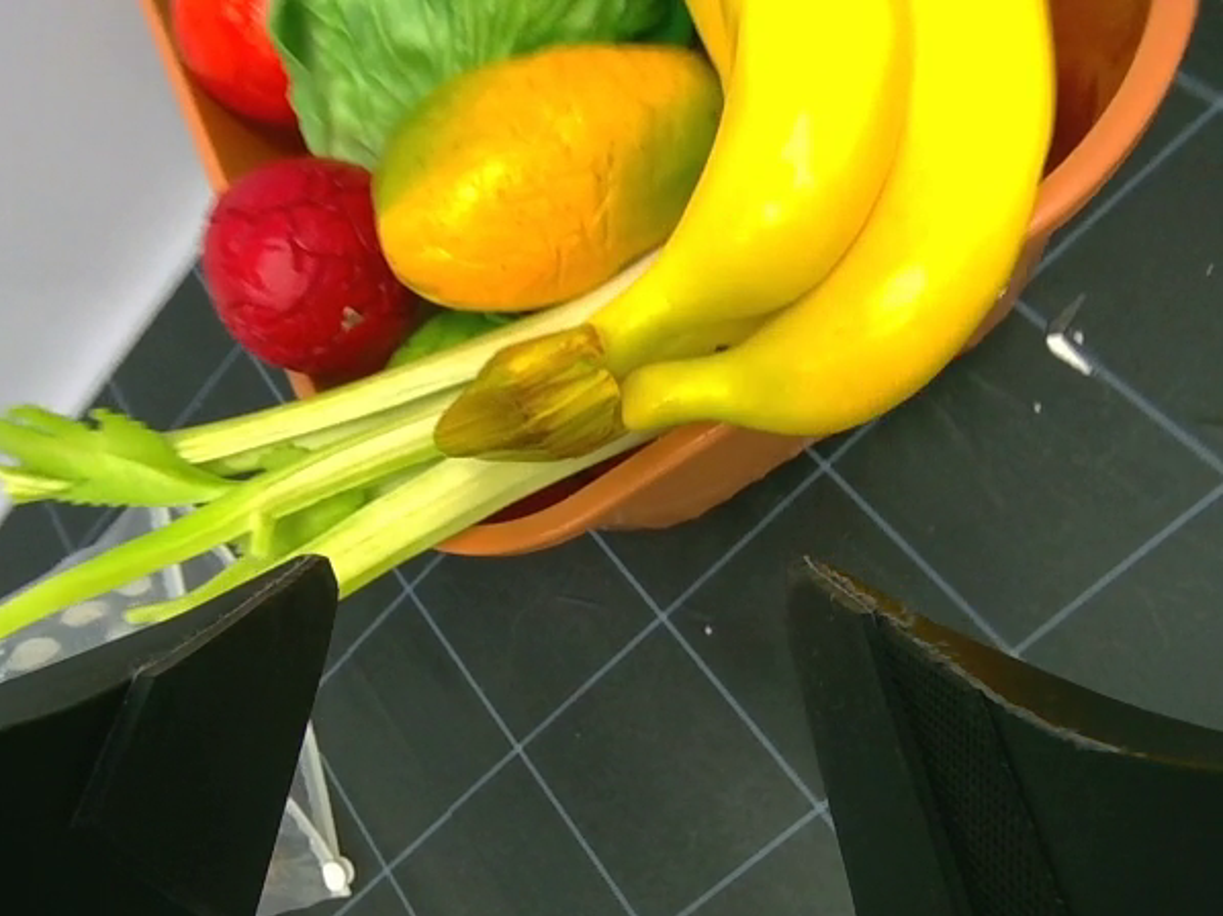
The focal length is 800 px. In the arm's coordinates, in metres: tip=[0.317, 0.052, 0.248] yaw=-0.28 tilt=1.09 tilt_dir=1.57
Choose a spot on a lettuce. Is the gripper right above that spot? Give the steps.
Lettuce: pixel (426, 52)
Going straight down, the gripper lands at: (809, 599)
Offset right in the image ≈ -0.065 m
Offset up in the image ≈ 0.157 m
Image right, in the arm's axes = (cos(yaw), sin(yaw)) = (cos(-0.28), sin(-0.28)) = (0.961, -0.276)
Image up, in the arm's axes = (-sin(yaw), cos(yaw)) = (0.276, 0.961)
Move = offset right × image right + offset up × image up = -0.065 × (0.961, -0.276) + 0.157 × (0.276, 0.961) = (-0.019, 0.169) m
Target = tip + move = (0.317, 0.052) + (-0.019, 0.169) = (0.298, 0.221) m
Length of the move = √((-0.019)² + 0.169²) = 0.170 m
Lined up (within 0.02 m)? 0.170 ≥ 0.02, so no
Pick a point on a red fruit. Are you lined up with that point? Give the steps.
Red fruit: pixel (293, 256)
Going straight down, the gripper lands at: (809, 599)
Offset right in the image ≈ -0.098 m
Offset up in the image ≈ 0.095 m
Image right, in the arm's axes = (cos(yaw), sin(yaw)) = (cos(-0.28), sin(-0.28)) = (0.961, -0.276)
Image up, in the arm's axes = (-sin(yaw), cos(yaw)) = (0.276, 0.961)
Move = offset right × image right + offset up × image up = -0.098 × (0.961, -0.276) + 0.095 × (0.276, 0.961) = (-0.068, 0.118) m
Target = tip + move = (0.317, 0.052) + (-0.068, 0.118) = (0.249, 0.170) m
Length of the move = √((-0.068)² + 0.118²) = 0.136 m
Lined up (within 0.02 m)? 0.136 ≥ 0.02, so no
